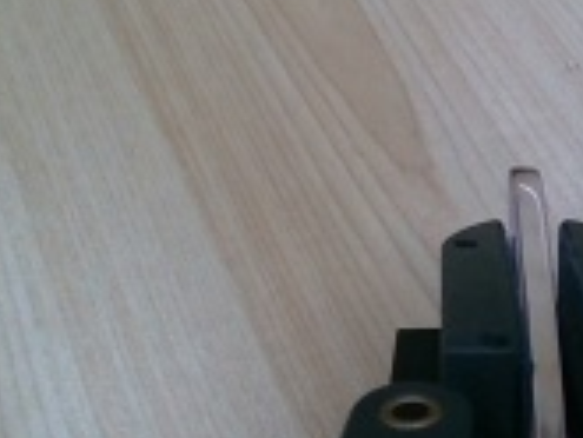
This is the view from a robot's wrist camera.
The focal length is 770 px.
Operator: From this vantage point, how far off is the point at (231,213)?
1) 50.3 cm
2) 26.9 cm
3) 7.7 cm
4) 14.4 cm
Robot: 4
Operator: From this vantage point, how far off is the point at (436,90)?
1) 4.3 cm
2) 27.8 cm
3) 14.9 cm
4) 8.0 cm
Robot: 3
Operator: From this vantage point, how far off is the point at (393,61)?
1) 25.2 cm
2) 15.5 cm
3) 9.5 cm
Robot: 2
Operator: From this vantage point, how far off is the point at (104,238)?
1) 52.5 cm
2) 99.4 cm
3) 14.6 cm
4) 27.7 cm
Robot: 3
